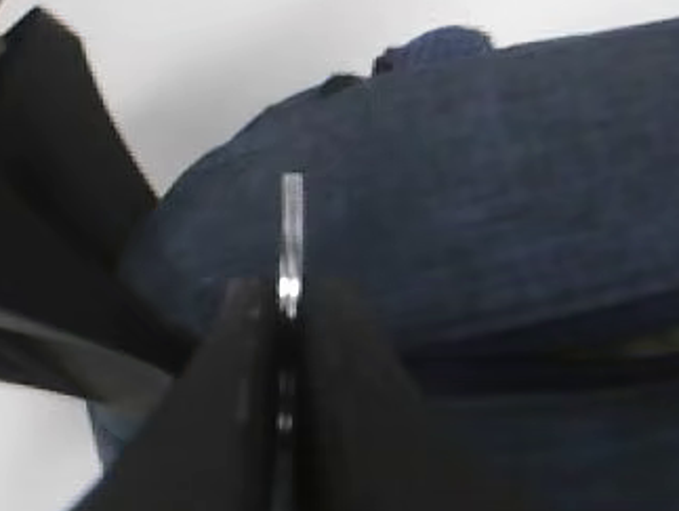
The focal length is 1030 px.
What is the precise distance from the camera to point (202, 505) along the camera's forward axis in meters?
0.077

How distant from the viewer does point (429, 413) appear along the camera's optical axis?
0.091 metres

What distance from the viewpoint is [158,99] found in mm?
390

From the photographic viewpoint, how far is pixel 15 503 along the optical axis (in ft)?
1.040

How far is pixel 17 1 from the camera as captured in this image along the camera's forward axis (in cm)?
40.5

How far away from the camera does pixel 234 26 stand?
0.411m

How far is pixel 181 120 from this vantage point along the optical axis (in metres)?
0.386

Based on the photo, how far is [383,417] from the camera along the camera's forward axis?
0.293ft

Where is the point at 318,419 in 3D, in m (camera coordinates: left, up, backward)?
(0.002, -0.014, -0.092)

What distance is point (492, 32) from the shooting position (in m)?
0.425

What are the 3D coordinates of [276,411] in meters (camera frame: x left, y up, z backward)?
(0.006, -0.015, -0.102)
